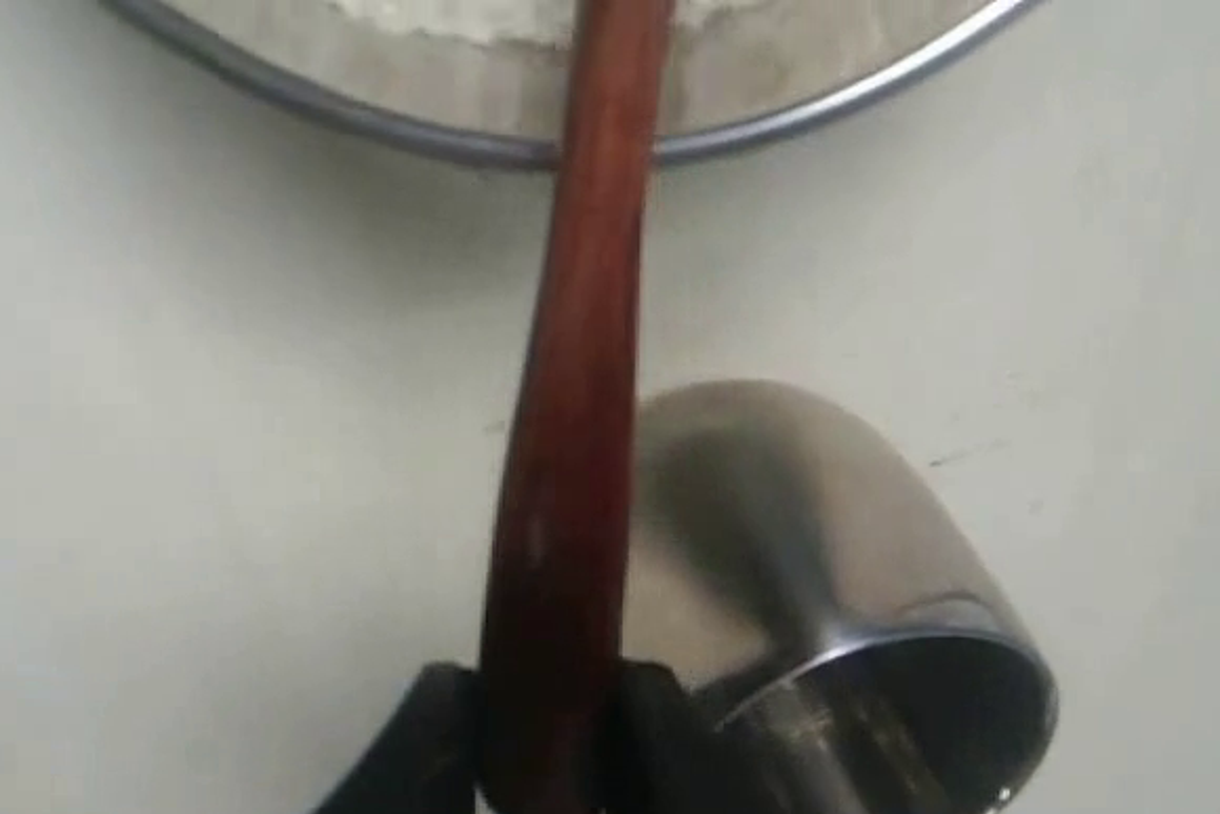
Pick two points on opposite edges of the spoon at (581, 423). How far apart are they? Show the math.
True size: about 1.2 cm
Edges: (514, 418), (631, 428)
Apparent size = sqrt((631 - 514)^2 + (428 - 418)^2) = 117 px
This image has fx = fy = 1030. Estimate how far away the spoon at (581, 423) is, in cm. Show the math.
Distance = focal length * true size / apparent size = 1030 * 1.2 / 117 = 10.6 cm
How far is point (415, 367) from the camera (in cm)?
19.0
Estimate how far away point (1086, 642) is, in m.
0.29
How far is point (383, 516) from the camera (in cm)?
20.8
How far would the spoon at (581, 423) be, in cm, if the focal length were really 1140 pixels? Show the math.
Distance = focal length * true size / apparent size = 1140 * 1.2 / 117 = 11.7 cm
